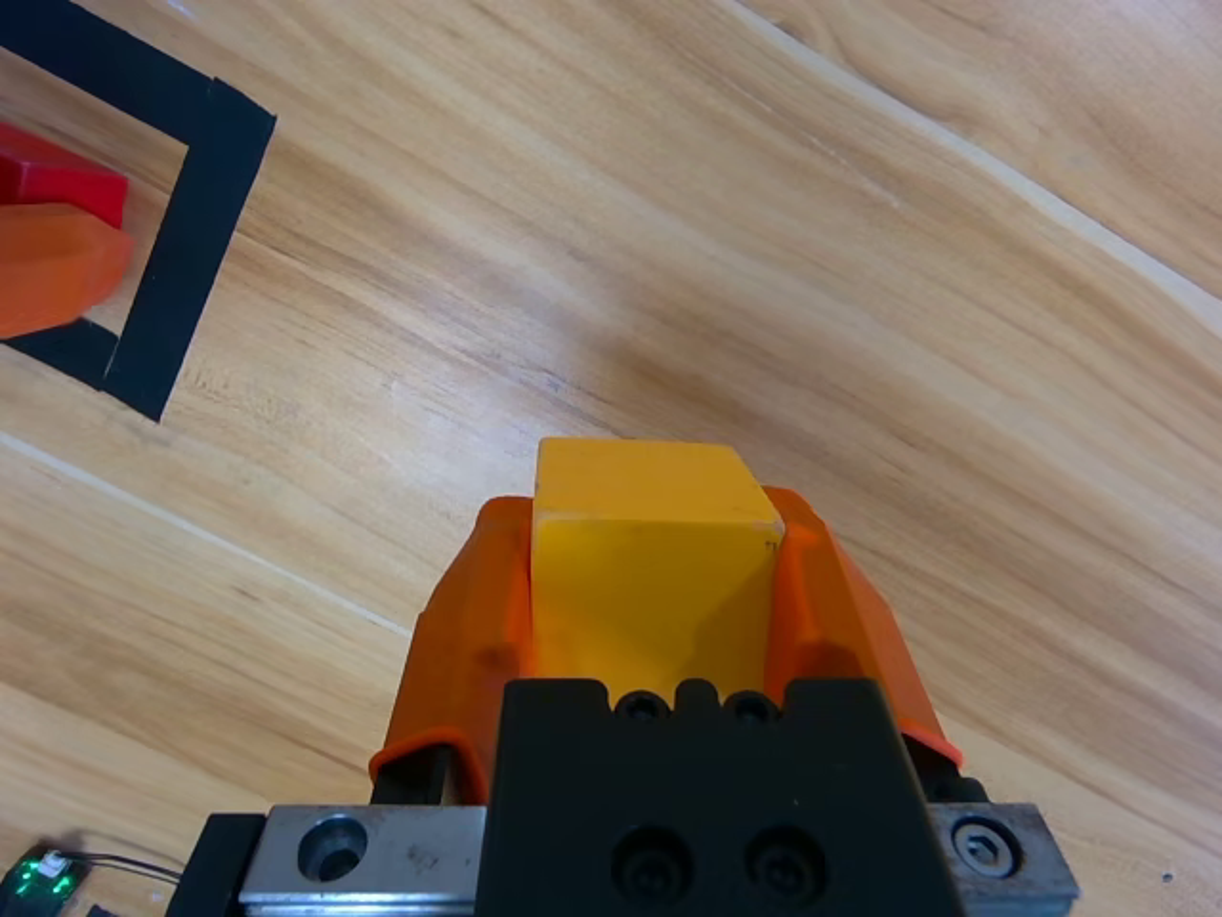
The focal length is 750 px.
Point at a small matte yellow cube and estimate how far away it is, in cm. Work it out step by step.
Location: (655, 543)
Edge pixels: (530, 568), (773, 577)
Apparent size = sqrt((773 - 530)^2 + (577 - 568)^2) = 243 px
Actual size: about 4.0 cm
Distance = focal length * actual size / apparent size = 750 * 4.0 / 243 = 12.3 cm
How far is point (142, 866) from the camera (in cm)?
28.9
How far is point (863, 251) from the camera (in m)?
0.219
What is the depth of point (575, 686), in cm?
8.2
